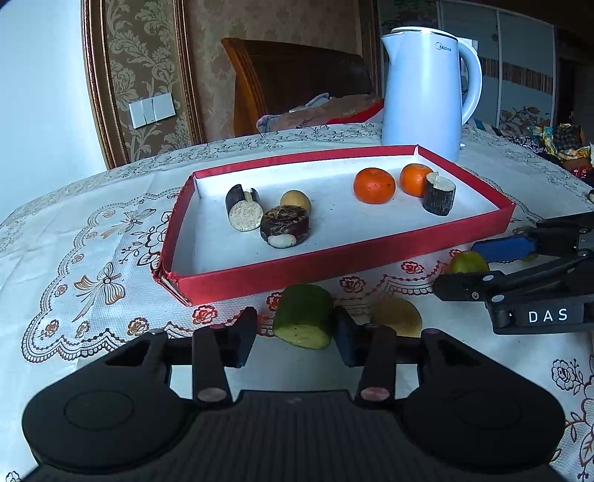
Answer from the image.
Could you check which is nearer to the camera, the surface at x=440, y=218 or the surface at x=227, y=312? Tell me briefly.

Going with the surface at x=227, y=312.

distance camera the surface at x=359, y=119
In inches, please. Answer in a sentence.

The surface at x=359, y=119 sits about 49.7 in away.

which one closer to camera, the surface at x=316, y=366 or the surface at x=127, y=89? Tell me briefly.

The surface at x=316, y=366, by the look of it.

